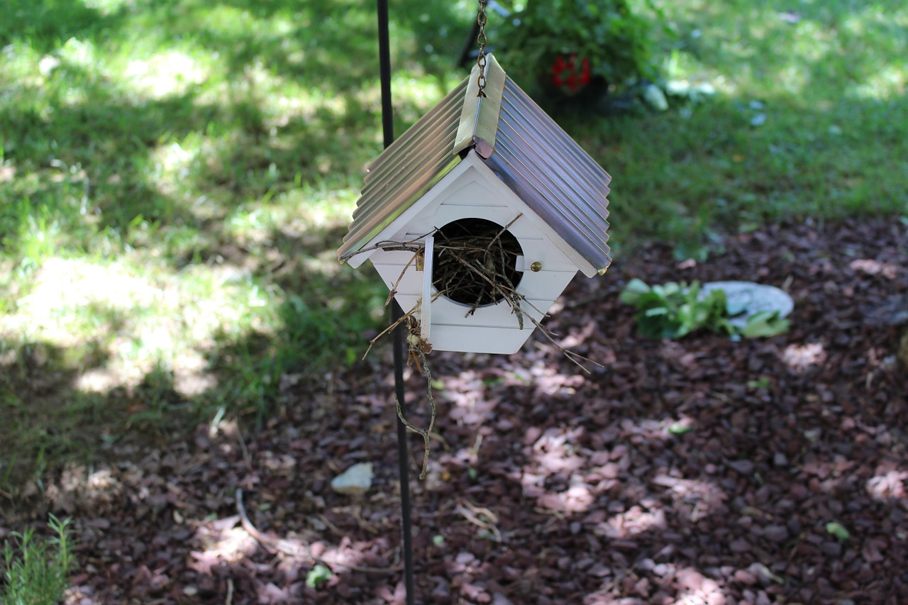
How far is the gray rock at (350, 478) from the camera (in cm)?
296.9
